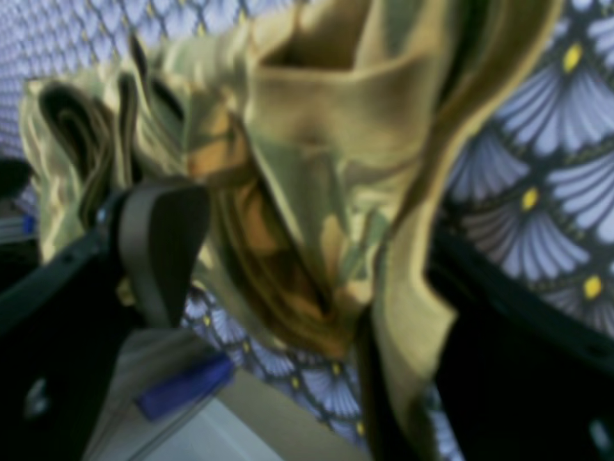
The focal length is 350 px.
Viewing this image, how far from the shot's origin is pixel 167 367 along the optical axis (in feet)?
1.389

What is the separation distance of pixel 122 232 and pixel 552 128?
117 millimetres

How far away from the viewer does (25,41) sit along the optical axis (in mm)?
381

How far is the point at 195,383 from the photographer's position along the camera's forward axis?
444 mm

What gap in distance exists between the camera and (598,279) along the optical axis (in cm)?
10.5

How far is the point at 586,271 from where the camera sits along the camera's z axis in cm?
10.6

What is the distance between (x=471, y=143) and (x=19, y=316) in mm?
125

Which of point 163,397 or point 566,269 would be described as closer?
point 566,269

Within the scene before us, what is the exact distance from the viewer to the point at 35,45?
36.3cm

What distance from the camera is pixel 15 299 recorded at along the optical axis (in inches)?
2.37

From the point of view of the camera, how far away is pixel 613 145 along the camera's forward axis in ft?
0.322

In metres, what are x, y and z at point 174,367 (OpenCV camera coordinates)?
(-0.168, 0.174, 0.429)

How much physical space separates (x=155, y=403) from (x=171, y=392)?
22mm

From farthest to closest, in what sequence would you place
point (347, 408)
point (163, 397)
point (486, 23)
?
1. point (163, 397)
2. point (347, 408)
3. point (486, 23)

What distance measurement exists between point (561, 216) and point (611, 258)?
1.6 cm

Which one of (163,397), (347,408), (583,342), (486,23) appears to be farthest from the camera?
(163,397)

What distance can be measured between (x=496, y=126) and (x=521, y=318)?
0.213 ft

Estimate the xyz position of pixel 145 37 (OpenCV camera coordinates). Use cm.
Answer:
(-10.8, -12.8, 22.4)

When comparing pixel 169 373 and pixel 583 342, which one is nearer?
pixel 583 342

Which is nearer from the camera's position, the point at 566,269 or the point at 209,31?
the point at 566,269

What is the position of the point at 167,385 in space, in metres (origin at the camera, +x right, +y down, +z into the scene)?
(-0.174, 0.192, 0.419)

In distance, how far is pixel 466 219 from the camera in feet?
0.398
